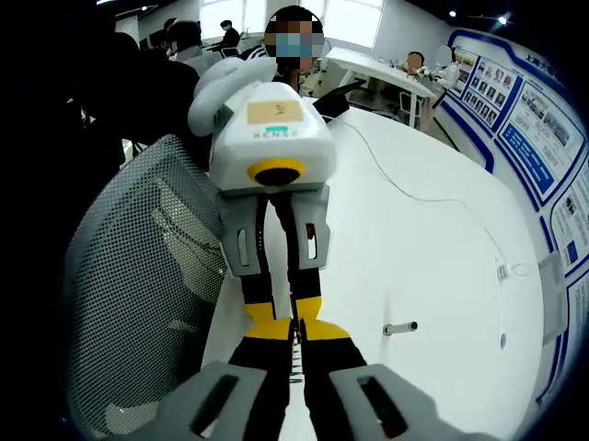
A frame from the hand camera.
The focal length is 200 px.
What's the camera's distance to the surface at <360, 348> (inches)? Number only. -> 7.9
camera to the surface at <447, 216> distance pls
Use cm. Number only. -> 33.8
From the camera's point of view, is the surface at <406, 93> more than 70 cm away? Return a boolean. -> True
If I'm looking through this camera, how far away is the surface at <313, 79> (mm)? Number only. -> 2670
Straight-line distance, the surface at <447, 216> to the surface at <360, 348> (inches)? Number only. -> 13.4
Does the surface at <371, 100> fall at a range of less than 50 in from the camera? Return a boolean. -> False
